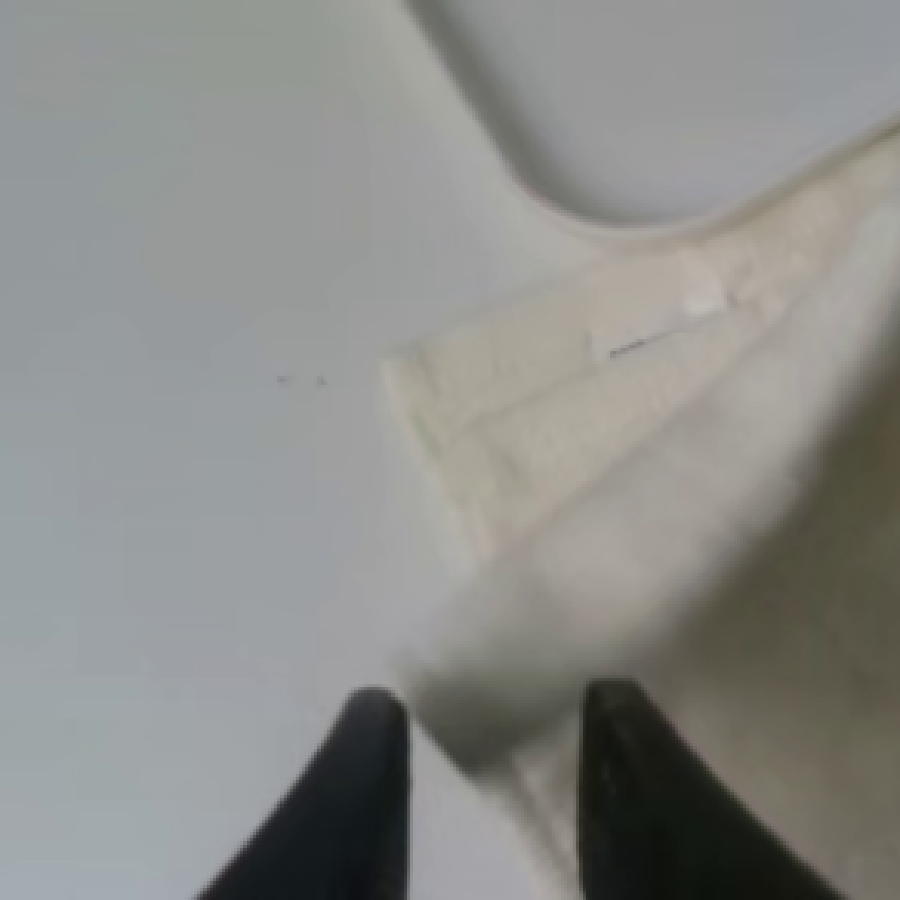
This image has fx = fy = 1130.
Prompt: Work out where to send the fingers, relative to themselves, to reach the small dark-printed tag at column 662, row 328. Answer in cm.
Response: 3.9 to the right, then 1.2 up, then 11.1 forward

